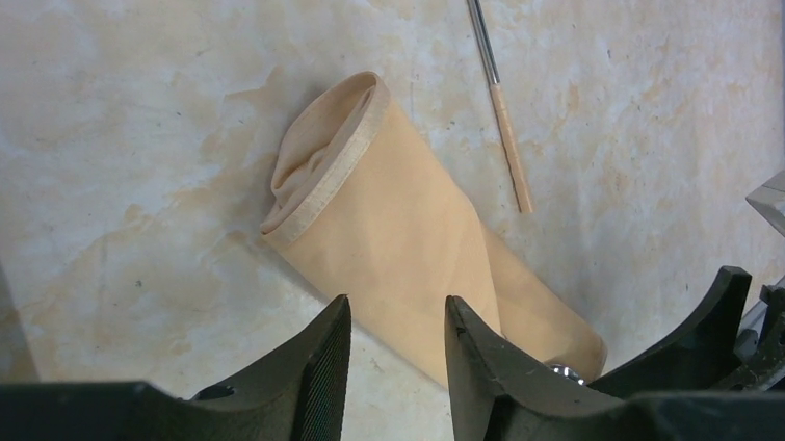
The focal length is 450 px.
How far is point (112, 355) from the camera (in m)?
0.160
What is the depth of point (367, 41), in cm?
21.1
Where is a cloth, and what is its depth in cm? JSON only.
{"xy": [373, 226], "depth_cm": 18.5}
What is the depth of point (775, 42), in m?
0.514
